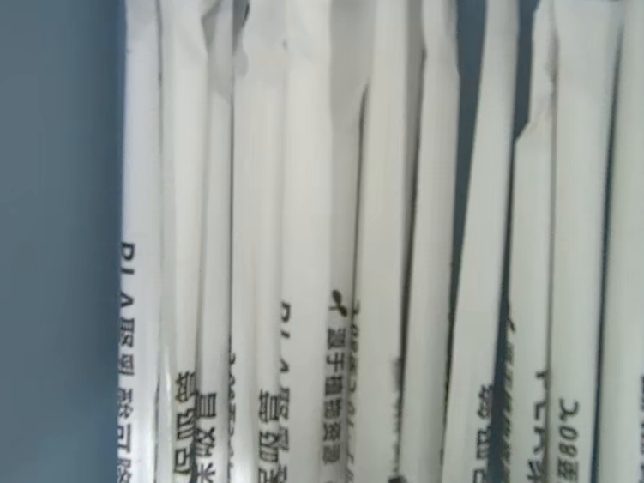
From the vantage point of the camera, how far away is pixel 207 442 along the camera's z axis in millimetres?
131

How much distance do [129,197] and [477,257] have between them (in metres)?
0.074

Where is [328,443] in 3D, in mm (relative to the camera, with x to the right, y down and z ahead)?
(2, 38, 121)

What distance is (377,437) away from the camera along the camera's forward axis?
0.119 metres

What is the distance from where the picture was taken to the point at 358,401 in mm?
119

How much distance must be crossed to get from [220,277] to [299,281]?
0.71 inches

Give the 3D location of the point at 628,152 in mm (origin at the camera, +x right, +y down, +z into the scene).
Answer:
(55, -15, 101)

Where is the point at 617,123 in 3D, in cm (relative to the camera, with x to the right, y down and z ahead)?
(5.3, -2.0, 10.2)

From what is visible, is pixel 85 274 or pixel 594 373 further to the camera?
pixel 85 274

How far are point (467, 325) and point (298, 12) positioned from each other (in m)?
0.065

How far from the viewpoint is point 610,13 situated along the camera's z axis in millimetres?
98

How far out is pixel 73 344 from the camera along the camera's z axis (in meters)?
0.135

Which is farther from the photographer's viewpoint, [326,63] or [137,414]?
[137,414]

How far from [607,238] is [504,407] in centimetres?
3.6

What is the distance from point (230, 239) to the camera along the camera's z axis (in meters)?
0.123

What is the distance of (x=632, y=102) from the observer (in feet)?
0.327

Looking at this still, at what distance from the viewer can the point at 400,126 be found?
10.9cm

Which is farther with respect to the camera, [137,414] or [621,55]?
[137,414]

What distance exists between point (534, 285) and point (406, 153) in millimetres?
33

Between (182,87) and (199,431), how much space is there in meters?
0.070

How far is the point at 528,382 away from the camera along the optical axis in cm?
11.1
